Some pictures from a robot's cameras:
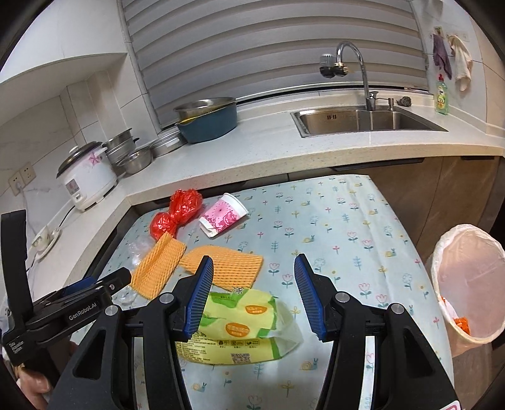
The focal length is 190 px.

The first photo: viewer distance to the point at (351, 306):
7 cm
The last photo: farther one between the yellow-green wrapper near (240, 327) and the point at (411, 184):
the point at (411, 184)
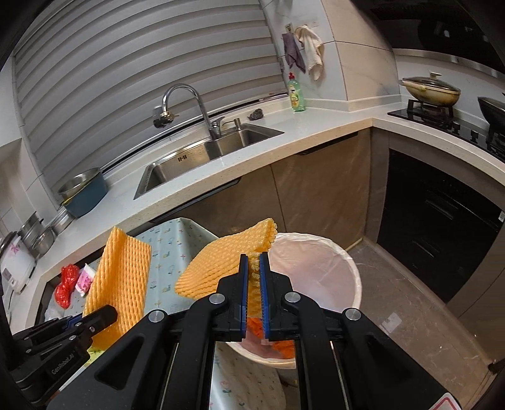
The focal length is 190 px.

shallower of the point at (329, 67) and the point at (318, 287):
the point at (318, 287)
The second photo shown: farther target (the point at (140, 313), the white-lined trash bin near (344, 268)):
the white-lined trash bin near (344, 268)
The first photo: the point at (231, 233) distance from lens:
38 cm
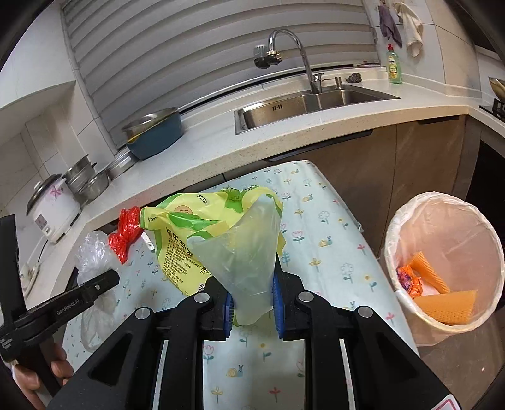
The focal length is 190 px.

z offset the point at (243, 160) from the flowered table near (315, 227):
16 cm
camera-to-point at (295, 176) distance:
39 cm
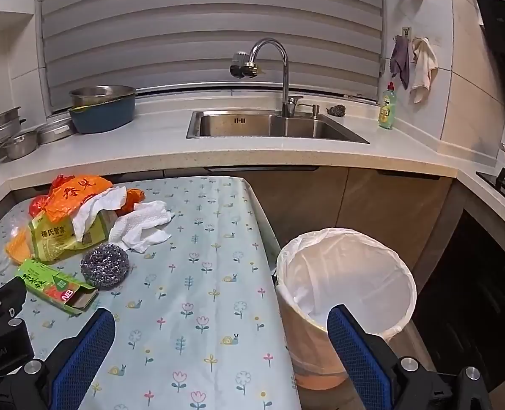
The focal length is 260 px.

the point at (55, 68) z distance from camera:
87 cm
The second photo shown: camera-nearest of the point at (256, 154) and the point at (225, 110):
the point at (256, 154)
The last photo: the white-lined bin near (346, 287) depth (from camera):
53 cm
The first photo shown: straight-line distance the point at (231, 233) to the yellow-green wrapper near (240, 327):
24 cm
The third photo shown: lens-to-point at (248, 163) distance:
44 cm
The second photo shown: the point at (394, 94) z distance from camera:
81 cm
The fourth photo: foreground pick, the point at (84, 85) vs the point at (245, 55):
the point at (245, 55)
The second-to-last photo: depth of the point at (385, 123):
39 cm
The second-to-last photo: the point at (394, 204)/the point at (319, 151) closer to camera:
the point at (319, 151)
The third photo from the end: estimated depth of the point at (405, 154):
58 cm
